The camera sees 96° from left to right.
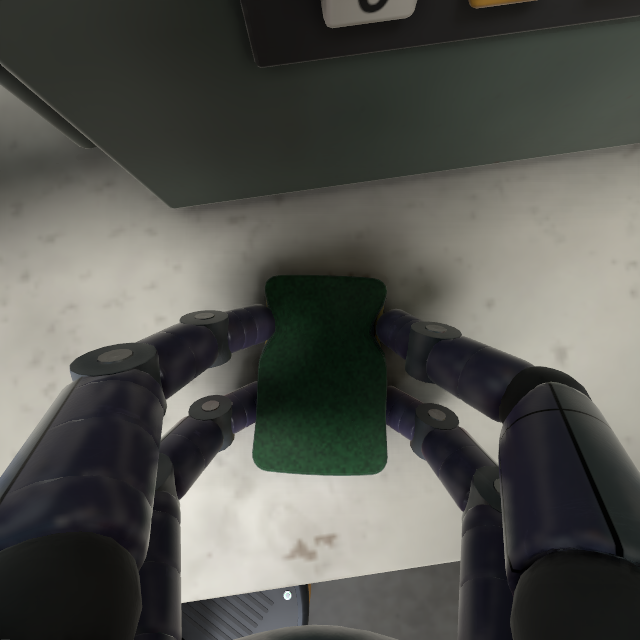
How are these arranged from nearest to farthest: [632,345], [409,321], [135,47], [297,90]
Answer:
[135,47]
[297,90]
[409,321]
[632,345]

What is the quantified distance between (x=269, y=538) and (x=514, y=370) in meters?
0.161

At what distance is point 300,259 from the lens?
17.4 cm

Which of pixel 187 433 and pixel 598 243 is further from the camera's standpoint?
pixel 598 243

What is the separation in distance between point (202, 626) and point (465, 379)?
103.3cm

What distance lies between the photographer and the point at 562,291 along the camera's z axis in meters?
0.173

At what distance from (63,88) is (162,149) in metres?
0.034

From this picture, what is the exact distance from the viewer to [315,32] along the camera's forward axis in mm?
77

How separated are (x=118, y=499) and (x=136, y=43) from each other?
4.25 inches

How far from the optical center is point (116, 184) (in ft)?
0.578

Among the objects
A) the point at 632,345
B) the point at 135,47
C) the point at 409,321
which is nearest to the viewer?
the point at 135,47

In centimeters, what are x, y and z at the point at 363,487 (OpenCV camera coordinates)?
(2.5, 9.7, 16.6)

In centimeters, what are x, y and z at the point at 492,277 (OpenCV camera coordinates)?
(10.4, -2.6, 17.3)

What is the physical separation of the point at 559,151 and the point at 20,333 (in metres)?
0.331

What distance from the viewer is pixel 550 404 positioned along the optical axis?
66 millimetres

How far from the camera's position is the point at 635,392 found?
0.556 feet

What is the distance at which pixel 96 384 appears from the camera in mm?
68

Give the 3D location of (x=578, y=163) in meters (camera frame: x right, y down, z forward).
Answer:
(0.159, -0.096, 0.177)

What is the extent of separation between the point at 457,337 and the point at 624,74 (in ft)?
0.404

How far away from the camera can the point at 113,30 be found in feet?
0.240

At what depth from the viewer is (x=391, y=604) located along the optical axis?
0.971 m

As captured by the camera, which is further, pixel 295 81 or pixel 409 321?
pixel 409 321

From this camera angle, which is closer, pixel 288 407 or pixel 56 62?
pixel 56 62
